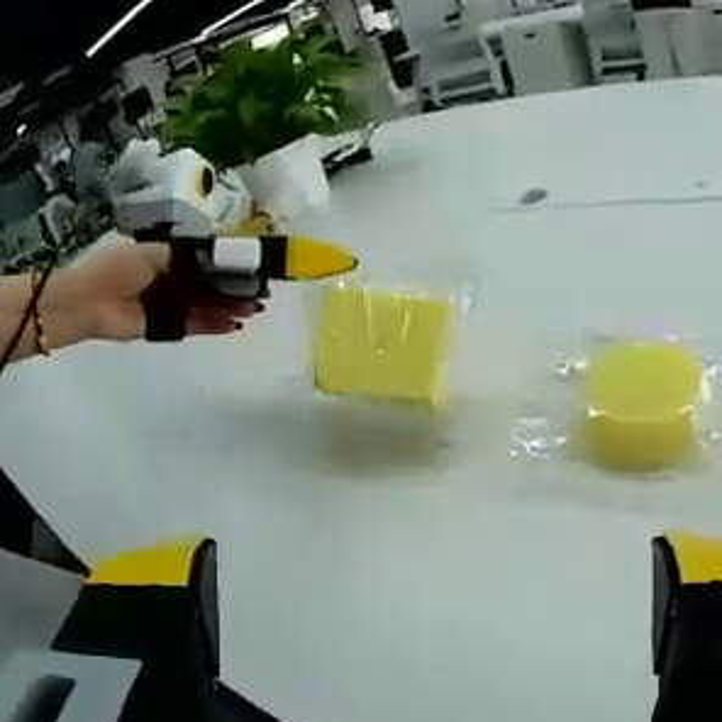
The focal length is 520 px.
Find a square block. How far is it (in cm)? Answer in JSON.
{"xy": [384, 342], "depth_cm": 35.4}
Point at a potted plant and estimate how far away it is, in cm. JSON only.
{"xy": [259, 108], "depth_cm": 70.1}
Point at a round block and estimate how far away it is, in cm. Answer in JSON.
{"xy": [647, 403], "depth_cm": 27.5}
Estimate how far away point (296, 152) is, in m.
0.816
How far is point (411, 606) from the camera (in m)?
0.258
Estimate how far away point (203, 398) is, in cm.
50.0
